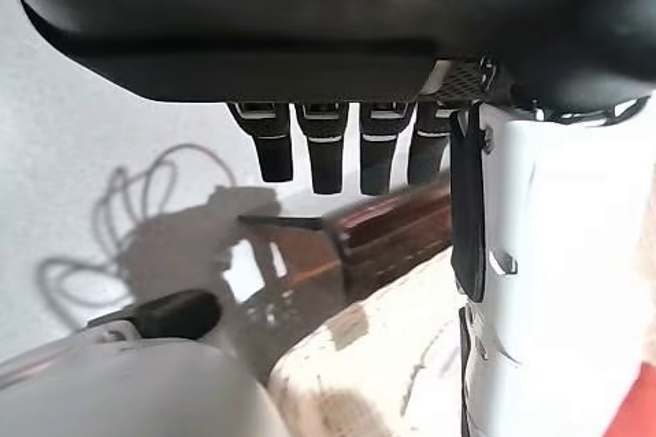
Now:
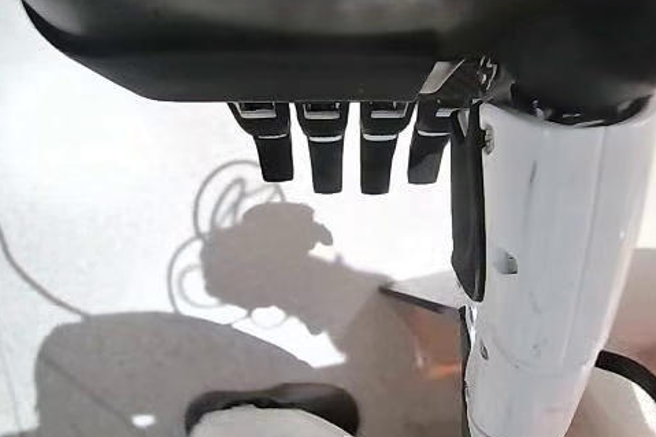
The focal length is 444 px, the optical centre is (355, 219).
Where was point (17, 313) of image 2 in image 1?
out of view
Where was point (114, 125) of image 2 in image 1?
out of view
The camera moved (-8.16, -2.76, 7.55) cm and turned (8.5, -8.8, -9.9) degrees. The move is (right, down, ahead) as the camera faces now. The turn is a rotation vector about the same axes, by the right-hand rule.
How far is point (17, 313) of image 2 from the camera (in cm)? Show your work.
In image 1: out of view, so can't triangulate
Depth ≈ 46.8 cm
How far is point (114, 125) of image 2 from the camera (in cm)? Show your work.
In image 1: out of view, so can't triangulate
Depth ≈ 52.6 cm
